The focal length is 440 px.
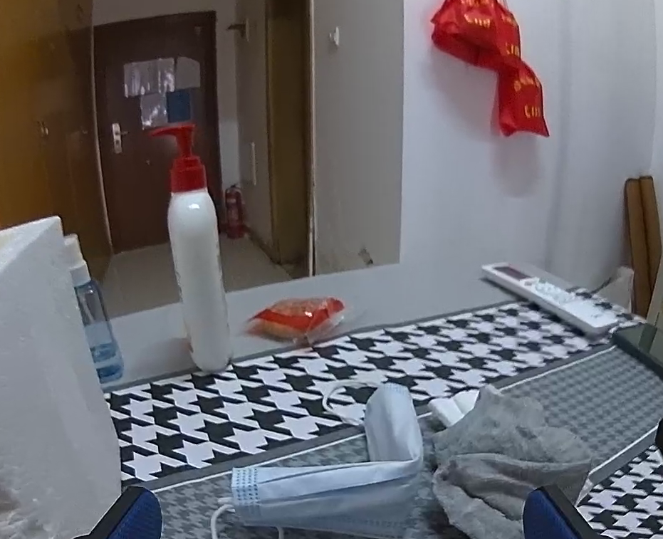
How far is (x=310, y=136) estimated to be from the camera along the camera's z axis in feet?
6.880

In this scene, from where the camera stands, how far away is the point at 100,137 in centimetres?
320.5

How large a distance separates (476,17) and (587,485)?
1.395m

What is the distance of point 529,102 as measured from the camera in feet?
4.524

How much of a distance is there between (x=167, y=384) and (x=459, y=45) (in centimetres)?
136.0

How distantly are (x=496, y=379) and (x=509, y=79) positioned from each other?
4.532 feet

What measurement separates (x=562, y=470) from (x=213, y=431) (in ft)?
0.720

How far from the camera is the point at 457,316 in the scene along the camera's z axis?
0.441 meters

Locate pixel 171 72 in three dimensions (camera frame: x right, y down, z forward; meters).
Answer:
(-1.316, -1.718, 3.282)

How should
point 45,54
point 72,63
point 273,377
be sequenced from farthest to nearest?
point 72,63 > point 45,54 > point 273,377

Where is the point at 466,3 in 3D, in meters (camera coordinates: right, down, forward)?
(0.418, -0.890, 1.193)

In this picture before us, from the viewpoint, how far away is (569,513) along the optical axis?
78 mm

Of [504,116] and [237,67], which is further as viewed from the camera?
[237,67]

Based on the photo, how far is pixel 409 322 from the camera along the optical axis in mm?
427

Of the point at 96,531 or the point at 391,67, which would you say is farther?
the point at 391,67

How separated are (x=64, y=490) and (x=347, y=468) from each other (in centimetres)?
12.5

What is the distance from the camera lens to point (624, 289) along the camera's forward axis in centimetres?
182.2

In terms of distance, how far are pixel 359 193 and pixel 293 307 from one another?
1347 millimetres

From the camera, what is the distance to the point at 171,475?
0.771ft

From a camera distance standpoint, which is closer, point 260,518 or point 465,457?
point 260,518

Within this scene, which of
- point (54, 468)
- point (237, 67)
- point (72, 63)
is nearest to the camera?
point (54, 468)

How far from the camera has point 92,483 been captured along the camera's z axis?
0.167 metres

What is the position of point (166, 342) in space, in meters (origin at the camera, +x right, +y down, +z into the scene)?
(-0.160, 0.066, 0.401)
